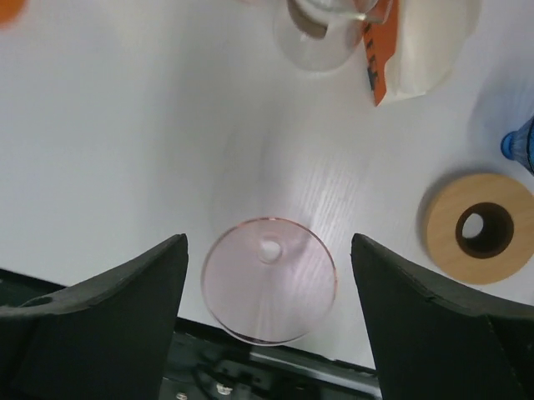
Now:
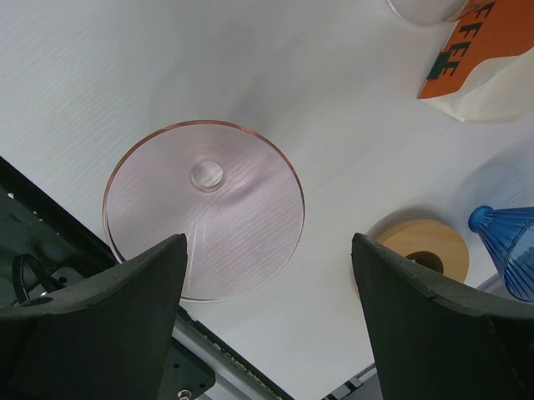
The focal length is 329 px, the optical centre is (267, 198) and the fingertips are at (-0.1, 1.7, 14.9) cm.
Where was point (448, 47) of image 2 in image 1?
[369, 62]
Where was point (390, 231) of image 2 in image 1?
[429, 207]
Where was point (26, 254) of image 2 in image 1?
[197, 364]
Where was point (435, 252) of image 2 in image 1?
[485, 201]
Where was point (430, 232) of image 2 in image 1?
[466, 187]
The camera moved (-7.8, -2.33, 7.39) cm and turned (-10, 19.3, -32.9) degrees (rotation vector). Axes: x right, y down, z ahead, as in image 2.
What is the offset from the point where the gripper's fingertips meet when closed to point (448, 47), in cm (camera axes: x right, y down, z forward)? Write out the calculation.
Match in image 1: (369, 62)
Lens distortion: small
Without the rotation = (369, 62) rotated by (10, -19.3, 32.9) degrees = (336, 55)
Parallax in x = 336 - 448 = -112 px
Pixels from centre = 336 - 267 = 69 px
Depth = (focal length * move right - pixels from centre * move ahead) / parallax = (329 * (-7.8) - 69 * 7.39) / (-112) = (-2566.2 - 509.91) / (-112) = -3076.11 / (-112) = 27.5 cm
Right of the camera ≈ 15.5 cm
Down from the camera ≈ -12.8 cm
Offset = (right, down, depth) - fingertips = (15.5, -12.8, 27.5) - (-0.1, 1.7, 14.9) = (15.6, -14.5, 12.6) cm
Between the fingers? no
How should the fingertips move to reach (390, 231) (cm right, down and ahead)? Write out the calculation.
Match in image 1: (429, 207)
Lens distortion: small
Without the rotation = (429, 207) rotated by (10, -19.3, 32.9) degrees = (299, 203)
Parallax in x = 299 - 390 = -91 px
Pixels from centre = 299 - 267 = 32 px
Depth = (focal length * move right - pixels from centre * move ahead) / parallax = (329 * (-7.8) - 32 * 7.39) / (-91) = (-2566.2 - 236.48) / (-91) = -2802.68 / (-91) = 30.8 cm
Right of the camera ≈ 11.8 cm
Down from the camera ≈ 3.1 cm
Offset = (right, down, depth) - fingertips = (11.8, 3.1, 30.8) - (-0.1, 1.7, 14.9) = (11.9, 1.4, 15.9) cm
Between the fingers? no
